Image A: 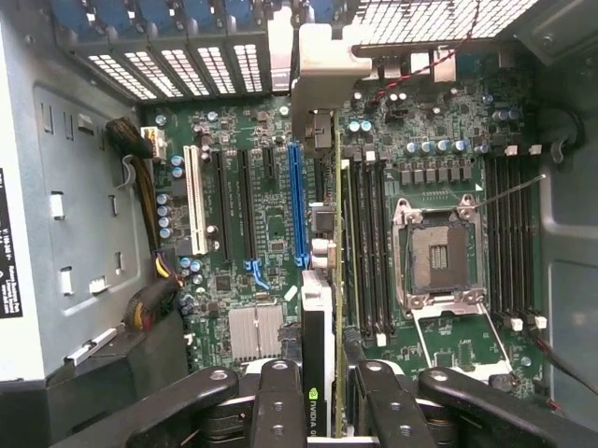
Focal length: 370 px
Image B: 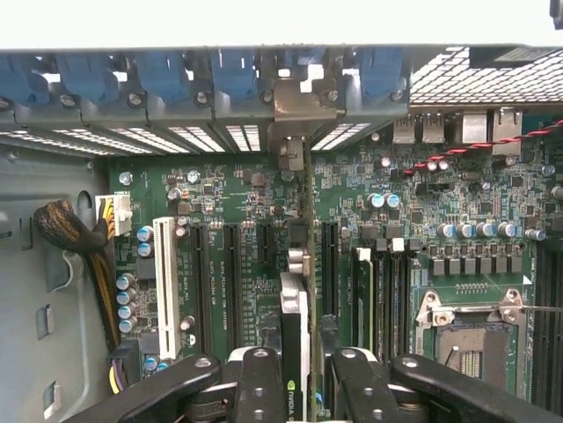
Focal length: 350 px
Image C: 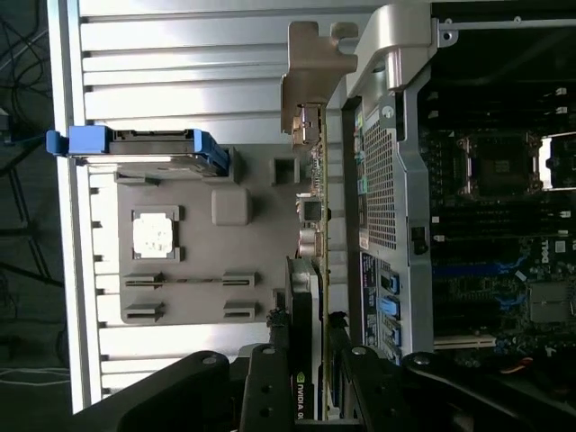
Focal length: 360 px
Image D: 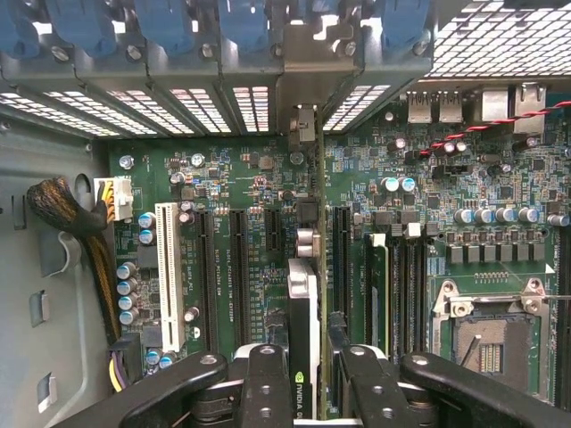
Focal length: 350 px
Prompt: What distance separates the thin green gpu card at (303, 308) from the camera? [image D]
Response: 14.1 cm

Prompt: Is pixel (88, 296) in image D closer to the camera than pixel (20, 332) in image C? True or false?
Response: True

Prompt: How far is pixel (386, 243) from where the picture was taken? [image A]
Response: 30.6 cm

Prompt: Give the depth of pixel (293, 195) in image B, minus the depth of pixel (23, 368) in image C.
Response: -105.7 cm

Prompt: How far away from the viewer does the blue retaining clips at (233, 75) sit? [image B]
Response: 9.7 cm

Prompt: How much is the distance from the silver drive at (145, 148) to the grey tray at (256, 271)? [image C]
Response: 20.4 cm

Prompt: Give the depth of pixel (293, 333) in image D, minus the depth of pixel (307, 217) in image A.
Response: -16.2 cm

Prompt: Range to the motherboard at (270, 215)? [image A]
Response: 30.5 cm

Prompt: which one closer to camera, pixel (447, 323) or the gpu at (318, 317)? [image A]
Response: The gpu at (318, 317)

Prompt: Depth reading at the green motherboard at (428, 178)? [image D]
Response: 21.4 cm

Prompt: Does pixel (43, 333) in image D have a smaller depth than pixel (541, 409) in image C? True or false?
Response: False

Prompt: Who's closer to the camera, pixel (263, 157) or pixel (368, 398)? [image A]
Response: Pixel (368, 398)

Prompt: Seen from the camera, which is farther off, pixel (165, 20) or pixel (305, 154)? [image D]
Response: Pixel (305, 154)

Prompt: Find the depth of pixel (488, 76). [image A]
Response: 30.5 cm

